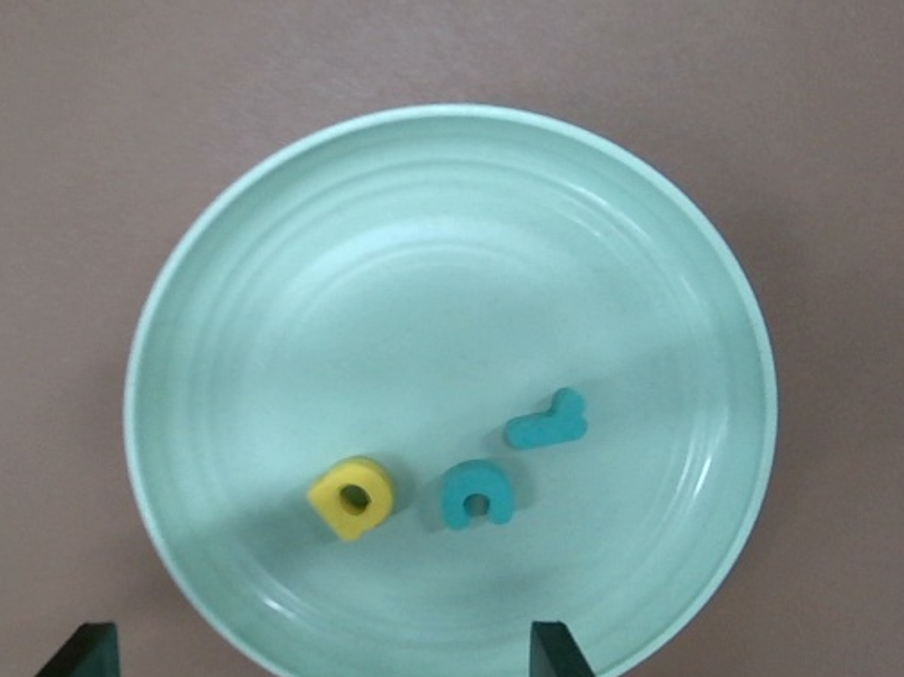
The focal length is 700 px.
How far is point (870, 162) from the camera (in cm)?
21.3
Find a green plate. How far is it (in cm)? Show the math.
Location: (241, 259)
Opposite edges: (144, 519), (756, 303)
Size in pixels = √((756 − 144)² + (519 − 303)²) = 649 px
Real size ≈ 19.5 cm
Depth = focal length × real size / size in pixels = 700 × 19.5 / 649 = 21.0 cm
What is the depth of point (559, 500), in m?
0.236
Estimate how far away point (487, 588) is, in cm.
24.4
